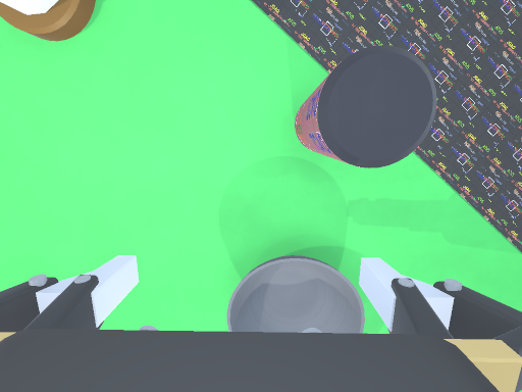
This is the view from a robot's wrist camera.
How far should you strafe to line up with the bowl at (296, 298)?
[1] 42 mm right
[2] 42 mm left
[1] 42 mm right
The can closer than 200 mm to the fingertips?
[1] No
[2] Yes
[2] Yes
Need depth of the bowl from the camera.
[1] 841 mm
[2] 485 mm
[3] 280 mm
[4] 1456 mm
[3] 280 mm
What translation of the gripper, in its own frame, lands the fingertips on pixel (318, 165)?
[1] 60 mm right, 30 mm up and 153 mm forward
[2] 60 mm right, 30 mm down and 153 mm forward
[3] 60 mm left, 30 mm up and 153 mm forward
[4] 60 mm left, 30 mm down and 153 mm forward
[1] 60 mm right, 30 mm up and 153 mm forward
Camera view: pixel (430, 196) left or right of the gripper?
[1] right
[2] left
[1] right
Say the move that gets the fingers lined up with pixel (116, 87).
[1] 136 mm right and 104 mm down
[2] 136 mm right and 104 mm up
[3] 136 mm left and 104 mm down
[4] 136 mm left and 104 mm up
[4] 136 mm left and 104 mm up
Along the line the hand is pointing, how far ahead of the fingertips does pixel (430, 196) lie?
[1] 315 mm
[2] 150 mm
[3] 72 mm
[4] 34 mm
[2] 150 mm
